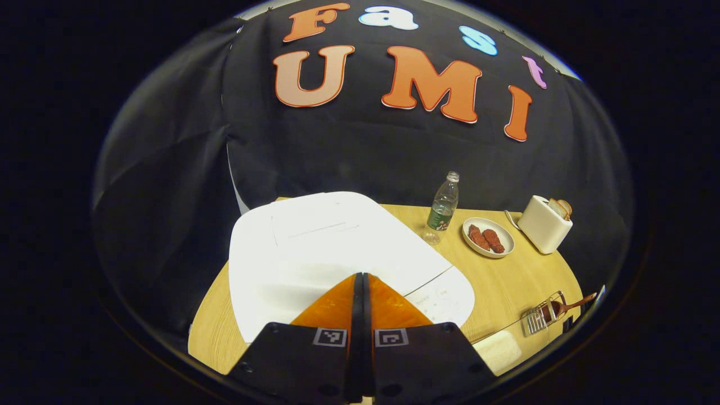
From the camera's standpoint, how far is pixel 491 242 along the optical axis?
470mm

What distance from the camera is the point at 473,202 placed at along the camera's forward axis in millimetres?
663

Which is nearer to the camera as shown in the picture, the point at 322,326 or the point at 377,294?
the point at 322,326

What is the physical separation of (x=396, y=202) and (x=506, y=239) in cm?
47.2

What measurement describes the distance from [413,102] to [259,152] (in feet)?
2.216

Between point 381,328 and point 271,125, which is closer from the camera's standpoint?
point 381,328

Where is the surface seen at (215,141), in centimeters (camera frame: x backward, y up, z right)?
(-55.2, 31.4, -63.9)

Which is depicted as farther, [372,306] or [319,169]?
[319,169]

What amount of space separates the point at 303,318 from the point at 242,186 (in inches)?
36.01

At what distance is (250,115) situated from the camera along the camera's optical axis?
58.7cm

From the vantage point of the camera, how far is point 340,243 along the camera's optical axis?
215 mm

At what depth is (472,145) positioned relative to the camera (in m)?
0.529

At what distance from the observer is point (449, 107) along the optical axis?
0.468 meters

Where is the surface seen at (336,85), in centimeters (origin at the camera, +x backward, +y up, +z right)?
(-48.4, 46.2, -8.3)

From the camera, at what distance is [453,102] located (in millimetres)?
453

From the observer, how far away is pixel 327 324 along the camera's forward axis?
75 millimetres

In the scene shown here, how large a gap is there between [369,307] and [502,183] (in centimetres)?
79.6

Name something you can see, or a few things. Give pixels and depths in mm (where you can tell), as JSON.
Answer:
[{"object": "white container", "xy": [498, 350]}, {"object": "control panel", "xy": [444, 297]}, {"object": "white rice cooker", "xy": [326, 248], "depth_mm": 211}]
